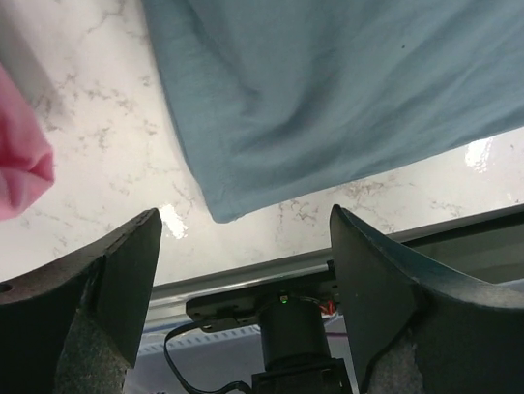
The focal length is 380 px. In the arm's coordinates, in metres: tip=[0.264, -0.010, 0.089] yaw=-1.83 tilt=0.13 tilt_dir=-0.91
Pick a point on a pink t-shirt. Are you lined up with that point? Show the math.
Pink t-shirt: pixel (2, 145)
Spot straight below the gripper: (232, 95)
Gap right in the picture ≈ -0.105 m
Gap up in the picture ≈ 0.006 m (as if seen from straight overhead; perspective puts the point's pixel below the landing spot)
Picture right, in the arm's axes = (cos(yaw), sin(yaw)) = (cos(-1.83), sin(-1.83)) = (-0.256, -0.967)
Picture up, in the arm's axes = (-sin(yaw), cos(yaw)) = (0.967, -0.256)
Move = gap right × picture right + gap up × picture up = -0.105 × (-0.256, -0.967) + 0.006 × (0.967, -0.256) = (0.033, 0.100) m
Target = tip + move = (0.264, -0.010) + (0.033, 0.100) = (0.297, 0.090) m
Distance to move = √(0.033² + 0.100²) = 0.105 m
Lined up (within 0.02 m)? 0.105 ≥ 0.02, so no
